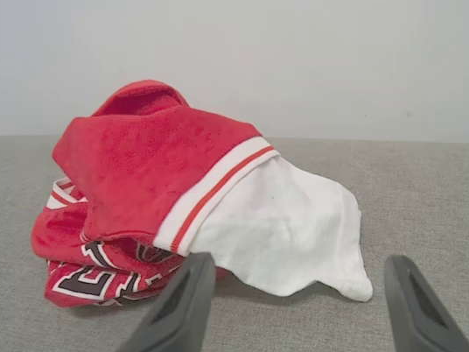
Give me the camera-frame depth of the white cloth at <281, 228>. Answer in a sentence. The white cloth at <281, 228> has a depth from the camera of 10.3 inches.
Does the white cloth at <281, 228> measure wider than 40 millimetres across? Yes
